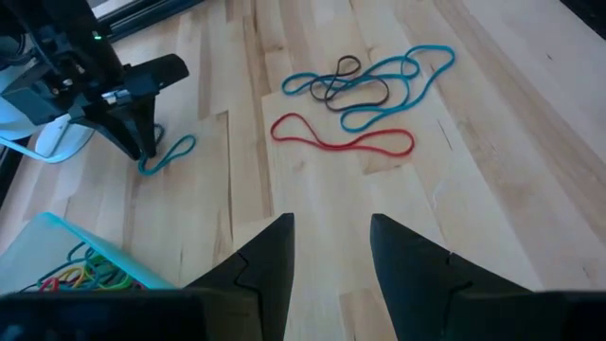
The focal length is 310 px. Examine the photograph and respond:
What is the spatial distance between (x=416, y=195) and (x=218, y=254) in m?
0.183

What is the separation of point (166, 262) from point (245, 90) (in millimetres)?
215

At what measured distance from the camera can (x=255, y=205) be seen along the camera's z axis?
29.5 cm

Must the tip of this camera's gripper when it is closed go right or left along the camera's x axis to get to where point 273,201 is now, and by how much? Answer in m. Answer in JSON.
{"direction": "left", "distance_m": 0.041}

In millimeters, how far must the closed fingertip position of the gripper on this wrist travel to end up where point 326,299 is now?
147

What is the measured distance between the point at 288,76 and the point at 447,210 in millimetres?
234

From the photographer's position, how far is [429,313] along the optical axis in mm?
66

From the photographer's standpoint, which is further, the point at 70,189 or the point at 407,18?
the point at 70,189

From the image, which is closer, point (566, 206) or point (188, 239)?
point (566, 206)

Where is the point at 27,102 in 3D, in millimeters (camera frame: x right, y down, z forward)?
(-257, -65, 280)

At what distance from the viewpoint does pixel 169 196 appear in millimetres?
335

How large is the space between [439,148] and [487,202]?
2.29 inches

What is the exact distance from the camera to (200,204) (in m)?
0.317

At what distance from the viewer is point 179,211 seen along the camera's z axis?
321 mm

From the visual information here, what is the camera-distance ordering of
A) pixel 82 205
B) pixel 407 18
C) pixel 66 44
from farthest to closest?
pixel 82 205 → pixel 407 18 → pixel 66 44

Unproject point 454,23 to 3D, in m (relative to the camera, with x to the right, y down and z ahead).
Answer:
(0.159, -0.159, 0.323)

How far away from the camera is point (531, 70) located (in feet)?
0.883

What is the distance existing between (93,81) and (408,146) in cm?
31.7

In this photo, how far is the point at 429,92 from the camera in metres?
0.292

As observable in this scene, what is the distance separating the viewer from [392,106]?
0.978ft

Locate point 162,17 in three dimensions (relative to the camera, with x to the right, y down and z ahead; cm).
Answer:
(-25.3, -27.5, 53.6)

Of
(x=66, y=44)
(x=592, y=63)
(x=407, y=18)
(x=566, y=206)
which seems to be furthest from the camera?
(x=407, y=18)

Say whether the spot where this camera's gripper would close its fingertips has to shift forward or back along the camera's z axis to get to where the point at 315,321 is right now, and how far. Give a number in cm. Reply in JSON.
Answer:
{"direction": "forward", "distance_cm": 11.9}

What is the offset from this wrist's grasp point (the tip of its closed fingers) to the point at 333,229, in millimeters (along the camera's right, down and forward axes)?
(13, 28, 149)

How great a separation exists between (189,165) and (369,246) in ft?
0.725

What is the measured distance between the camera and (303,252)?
258 mm

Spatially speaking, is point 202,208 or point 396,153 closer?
point 396,153
